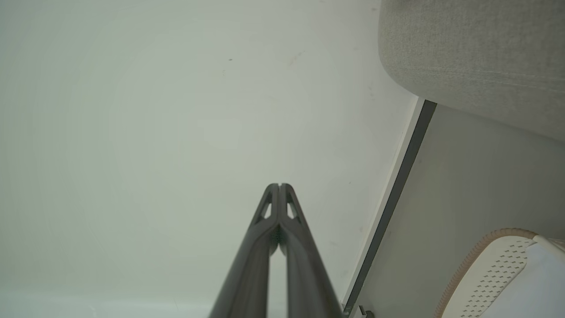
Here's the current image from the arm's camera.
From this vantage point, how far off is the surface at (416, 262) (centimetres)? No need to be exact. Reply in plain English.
I'd say 65 cm.

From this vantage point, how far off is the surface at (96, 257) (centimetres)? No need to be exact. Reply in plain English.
I'd say 77 cm.

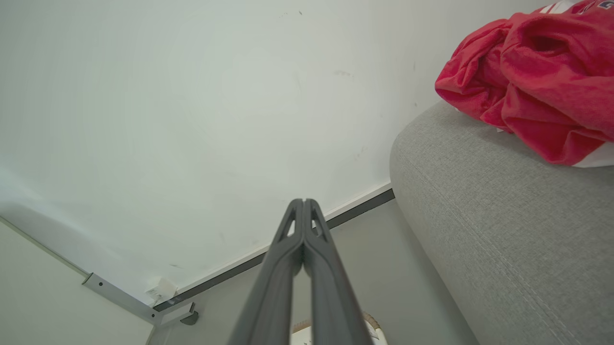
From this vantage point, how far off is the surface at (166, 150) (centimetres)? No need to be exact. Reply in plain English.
I'd say 68 cm.

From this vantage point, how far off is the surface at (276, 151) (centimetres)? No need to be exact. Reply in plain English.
I'd say 69 cm.

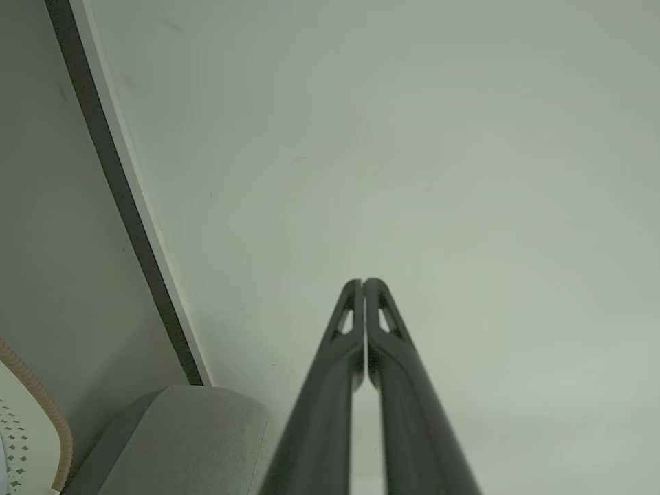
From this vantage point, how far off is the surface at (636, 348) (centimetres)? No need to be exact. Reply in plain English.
I'd say 74 cm.

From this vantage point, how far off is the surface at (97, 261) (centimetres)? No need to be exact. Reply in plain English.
I'd say 66 cm.

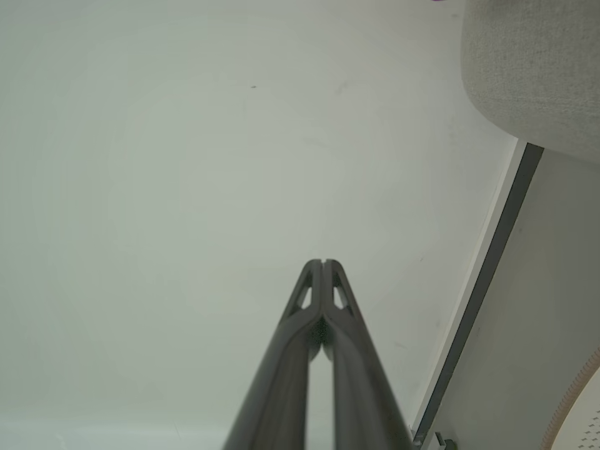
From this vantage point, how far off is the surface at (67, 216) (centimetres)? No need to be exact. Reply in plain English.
I'd say 67 cm.

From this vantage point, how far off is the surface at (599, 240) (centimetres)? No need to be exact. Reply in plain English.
I'd say 46 cm.

